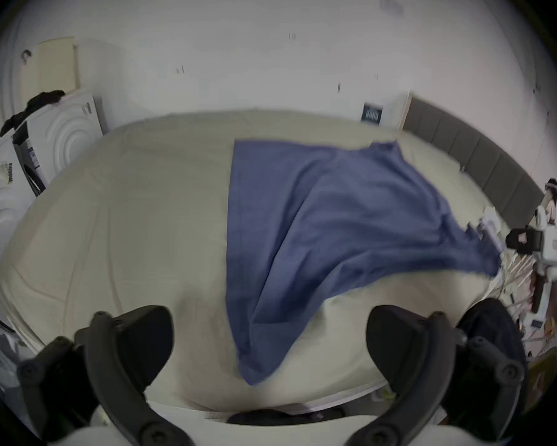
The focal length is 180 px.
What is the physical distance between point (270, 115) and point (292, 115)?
125 millimetres

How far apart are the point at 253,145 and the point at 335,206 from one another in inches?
11.77

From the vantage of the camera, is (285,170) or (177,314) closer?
(177,314)

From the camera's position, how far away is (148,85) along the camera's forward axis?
68.1 cm

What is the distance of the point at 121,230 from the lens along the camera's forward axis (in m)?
0.237

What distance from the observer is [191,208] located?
0.289 meters

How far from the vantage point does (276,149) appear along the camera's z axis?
18.34 inches

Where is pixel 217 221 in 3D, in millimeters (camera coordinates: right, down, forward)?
(-98, -3, 276)

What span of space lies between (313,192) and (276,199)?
0.076m

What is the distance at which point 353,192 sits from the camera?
36.1 cm

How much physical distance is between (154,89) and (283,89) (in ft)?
2.654

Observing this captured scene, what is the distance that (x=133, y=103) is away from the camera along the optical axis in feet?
2.377

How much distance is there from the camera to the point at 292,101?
3.146ft

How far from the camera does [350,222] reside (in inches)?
12.17

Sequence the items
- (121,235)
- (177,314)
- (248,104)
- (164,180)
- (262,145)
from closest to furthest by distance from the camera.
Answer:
(177,314)
(121,235)
(164,180)
(262,145)
(248,104)

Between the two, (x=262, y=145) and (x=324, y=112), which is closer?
(x=262, y=145)

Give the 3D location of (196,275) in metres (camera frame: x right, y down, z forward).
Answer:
(-0.107, 0.070, 0.214)

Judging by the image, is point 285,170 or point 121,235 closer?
point 121,235

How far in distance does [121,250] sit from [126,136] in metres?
0.757

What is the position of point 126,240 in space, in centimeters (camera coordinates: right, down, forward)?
(-24.9, 3.0, 22.6)

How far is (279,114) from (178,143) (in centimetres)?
58.0

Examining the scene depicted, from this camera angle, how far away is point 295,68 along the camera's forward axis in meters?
0.806

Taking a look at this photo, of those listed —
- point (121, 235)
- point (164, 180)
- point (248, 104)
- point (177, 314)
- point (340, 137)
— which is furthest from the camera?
point (248, 104)
